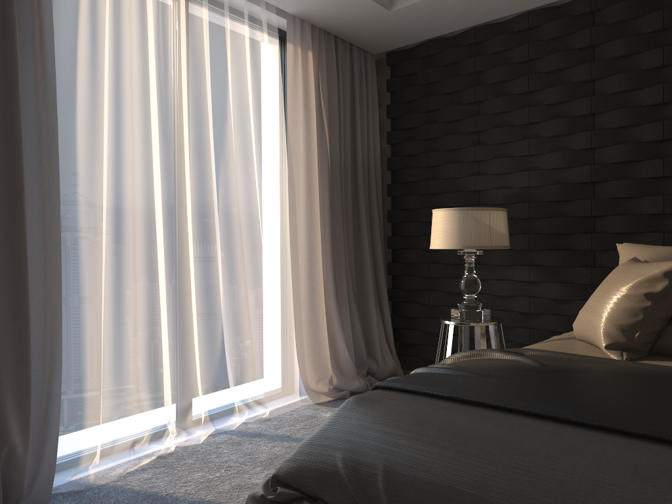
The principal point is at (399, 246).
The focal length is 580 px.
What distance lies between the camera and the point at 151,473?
8.66 feet

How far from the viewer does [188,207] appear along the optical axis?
2.97 m

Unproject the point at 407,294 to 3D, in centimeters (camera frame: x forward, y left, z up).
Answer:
(432, -6, -36)

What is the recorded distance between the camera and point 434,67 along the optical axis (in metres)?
4.10

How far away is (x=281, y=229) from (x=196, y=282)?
0.68m

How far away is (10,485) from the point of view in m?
2.09

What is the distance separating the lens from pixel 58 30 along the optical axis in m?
2.45

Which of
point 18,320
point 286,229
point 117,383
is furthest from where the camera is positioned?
point 286,229

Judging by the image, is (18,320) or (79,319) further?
(79,319)

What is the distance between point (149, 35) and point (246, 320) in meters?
1.59

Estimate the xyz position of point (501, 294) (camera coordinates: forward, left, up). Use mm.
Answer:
(3755, -660, -317)

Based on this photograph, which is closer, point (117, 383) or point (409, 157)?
point (117, 383)

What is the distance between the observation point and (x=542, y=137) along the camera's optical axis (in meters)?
3.59

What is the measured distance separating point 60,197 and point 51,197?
0.04 m

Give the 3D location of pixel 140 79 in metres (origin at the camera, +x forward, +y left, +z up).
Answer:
(2.79, 1.25, 0.80)

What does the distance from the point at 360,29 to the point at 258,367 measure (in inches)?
91.9

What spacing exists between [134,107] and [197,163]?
0.44 metres

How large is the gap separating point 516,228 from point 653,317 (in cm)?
164

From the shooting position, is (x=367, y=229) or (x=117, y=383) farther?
(x=367, y=229)

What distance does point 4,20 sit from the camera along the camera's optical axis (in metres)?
2.21

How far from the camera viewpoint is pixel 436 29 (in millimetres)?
3935

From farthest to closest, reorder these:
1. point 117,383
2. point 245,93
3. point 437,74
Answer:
1. point 437,74
2. point 245,93
3. point 117,383

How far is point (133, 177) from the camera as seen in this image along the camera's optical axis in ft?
9.02
